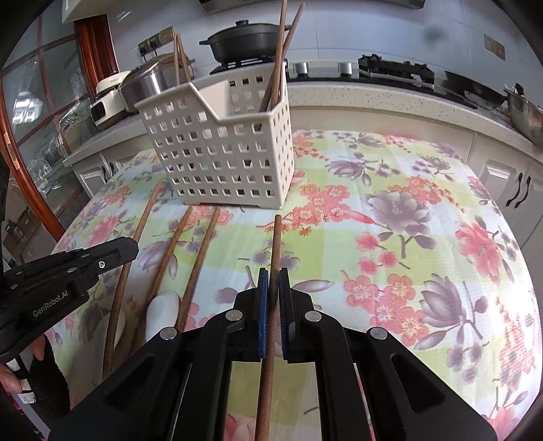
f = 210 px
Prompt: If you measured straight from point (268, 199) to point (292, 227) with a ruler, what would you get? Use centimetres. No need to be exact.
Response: About 4 cm.

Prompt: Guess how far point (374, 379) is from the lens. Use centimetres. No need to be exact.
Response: Roughly 5 cm from the viewpoint.

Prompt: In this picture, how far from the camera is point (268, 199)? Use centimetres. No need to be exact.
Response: That's 22 cm.

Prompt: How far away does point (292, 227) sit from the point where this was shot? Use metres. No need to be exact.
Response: It's roughly 0.21 m from the lens.

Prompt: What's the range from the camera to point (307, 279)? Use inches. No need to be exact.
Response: That's 7 in.

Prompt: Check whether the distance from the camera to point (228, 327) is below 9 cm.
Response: yes

